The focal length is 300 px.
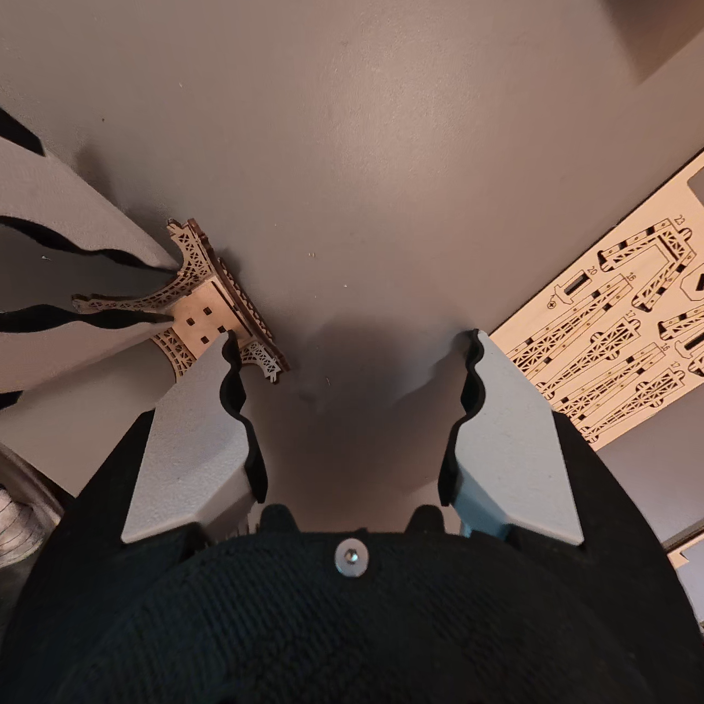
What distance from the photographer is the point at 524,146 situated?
4.77 inches

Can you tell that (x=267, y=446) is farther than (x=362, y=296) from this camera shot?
Yes

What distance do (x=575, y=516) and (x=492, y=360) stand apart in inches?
2.13

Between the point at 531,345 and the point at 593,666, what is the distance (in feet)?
0.428

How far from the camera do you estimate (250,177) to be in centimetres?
13.3

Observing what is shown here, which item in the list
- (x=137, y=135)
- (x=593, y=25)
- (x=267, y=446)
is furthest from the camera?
(x=267, y=446)

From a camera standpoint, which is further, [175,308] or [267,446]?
[267,446]

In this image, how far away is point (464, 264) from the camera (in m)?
0.138

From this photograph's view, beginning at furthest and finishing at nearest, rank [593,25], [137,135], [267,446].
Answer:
[267,446]
[137,135]
[593,25]

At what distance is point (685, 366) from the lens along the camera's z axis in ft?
0.472

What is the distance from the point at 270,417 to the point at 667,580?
6.32 inches

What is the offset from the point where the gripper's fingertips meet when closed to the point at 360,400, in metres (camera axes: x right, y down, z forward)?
(0.005, 0.042, 0.013)

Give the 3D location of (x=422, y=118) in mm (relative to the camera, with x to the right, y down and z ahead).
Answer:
(29, -95, 121)

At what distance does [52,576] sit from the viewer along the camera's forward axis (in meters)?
0.050

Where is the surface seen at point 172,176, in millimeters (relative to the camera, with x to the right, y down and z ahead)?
(-82, -80, 135)

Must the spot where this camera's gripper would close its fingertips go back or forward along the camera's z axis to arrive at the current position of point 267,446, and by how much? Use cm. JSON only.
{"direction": "forward", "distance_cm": 2.9}

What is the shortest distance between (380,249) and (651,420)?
0.551ft

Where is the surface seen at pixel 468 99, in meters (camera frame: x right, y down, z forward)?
(0.046, -0.100, 0.117)

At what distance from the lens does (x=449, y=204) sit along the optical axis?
13.0 cm

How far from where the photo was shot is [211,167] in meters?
0.132

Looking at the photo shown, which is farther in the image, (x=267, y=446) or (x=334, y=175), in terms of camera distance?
(x=267, y=446)

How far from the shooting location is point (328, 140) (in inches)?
4.96

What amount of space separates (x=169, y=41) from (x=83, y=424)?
0.206m

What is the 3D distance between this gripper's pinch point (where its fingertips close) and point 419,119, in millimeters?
91

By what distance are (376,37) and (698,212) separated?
14.9cm

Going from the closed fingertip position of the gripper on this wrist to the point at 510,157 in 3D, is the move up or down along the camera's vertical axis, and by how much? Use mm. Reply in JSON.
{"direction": "up", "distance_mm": 66}

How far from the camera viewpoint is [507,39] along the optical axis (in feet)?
0.362
